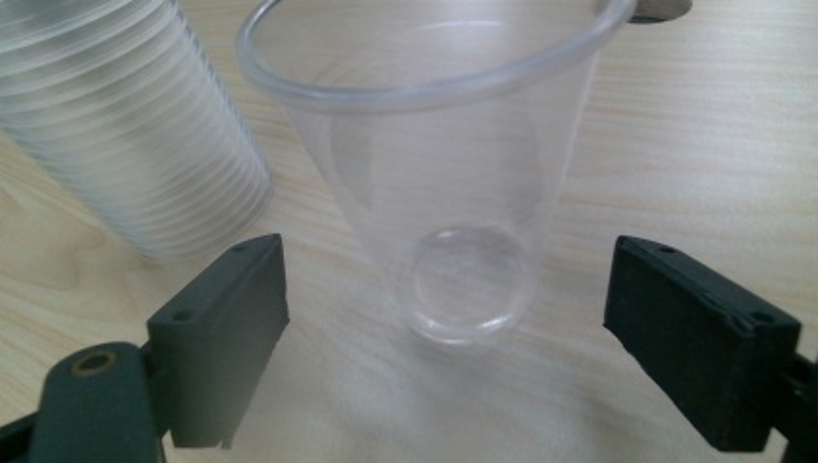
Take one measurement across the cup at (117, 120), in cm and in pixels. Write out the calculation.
Actual span ≈ 6.4 cm
Edge pixels: (40, 165), (211, 67)
Apparent span = √((211 - 40)² + (165 - 67)²) = 197 px
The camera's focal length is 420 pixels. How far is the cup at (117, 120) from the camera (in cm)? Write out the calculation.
Depth = focal length × actual span / apparent span = 420 × 6.4 / 197 = 13.6 cm
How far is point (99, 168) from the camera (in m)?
0.136
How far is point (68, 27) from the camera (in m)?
0.111
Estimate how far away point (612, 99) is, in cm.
19.5
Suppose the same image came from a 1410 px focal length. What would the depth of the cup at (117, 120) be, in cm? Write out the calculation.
Depth = focal length × actual span / apparent span = 1410 × 6.4 / 197 = 45.8 cm
